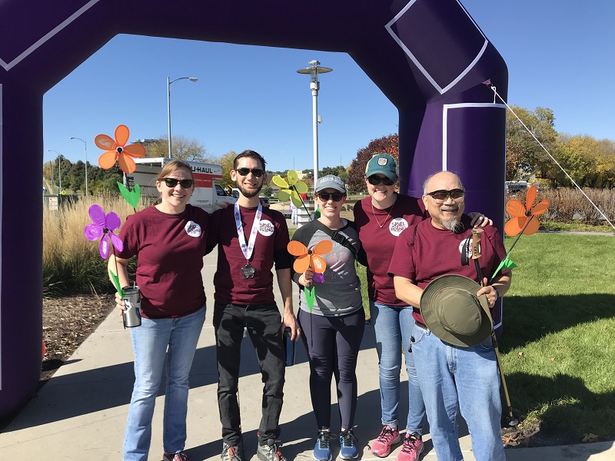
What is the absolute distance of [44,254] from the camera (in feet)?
22.2

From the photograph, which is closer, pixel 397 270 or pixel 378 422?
pixel 397 270

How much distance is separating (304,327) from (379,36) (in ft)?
7.84

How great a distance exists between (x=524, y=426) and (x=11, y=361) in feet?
12.0

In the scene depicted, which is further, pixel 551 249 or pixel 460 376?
pixel 551 249

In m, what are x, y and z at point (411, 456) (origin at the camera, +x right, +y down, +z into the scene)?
(0.64, 1.39, 2.69)

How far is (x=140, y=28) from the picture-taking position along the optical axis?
333 cm

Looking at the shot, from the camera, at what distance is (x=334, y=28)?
3514 mm

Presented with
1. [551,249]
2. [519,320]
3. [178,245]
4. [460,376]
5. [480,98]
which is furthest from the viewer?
[551,249]

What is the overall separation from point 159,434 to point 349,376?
1.43 metres

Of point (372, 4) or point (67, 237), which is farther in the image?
point (67, 237)

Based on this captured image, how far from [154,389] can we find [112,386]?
1633 mm

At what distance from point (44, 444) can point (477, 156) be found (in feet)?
12.7

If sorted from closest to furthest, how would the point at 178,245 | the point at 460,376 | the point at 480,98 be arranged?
the point at 460,376 → the point at 178,245 → the point at 480,98

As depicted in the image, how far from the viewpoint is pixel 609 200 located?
58.4 feet

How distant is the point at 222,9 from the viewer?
3.26m

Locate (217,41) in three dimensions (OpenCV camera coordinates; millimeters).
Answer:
(-751, -1570, 3613)

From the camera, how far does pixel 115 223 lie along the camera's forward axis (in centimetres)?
247

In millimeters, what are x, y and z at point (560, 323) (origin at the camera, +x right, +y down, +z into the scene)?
(3216, 1189, 5531)

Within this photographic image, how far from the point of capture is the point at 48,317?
219 inches

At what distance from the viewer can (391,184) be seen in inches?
107

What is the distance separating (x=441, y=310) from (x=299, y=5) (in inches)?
101

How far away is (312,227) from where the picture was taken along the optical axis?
2705mm
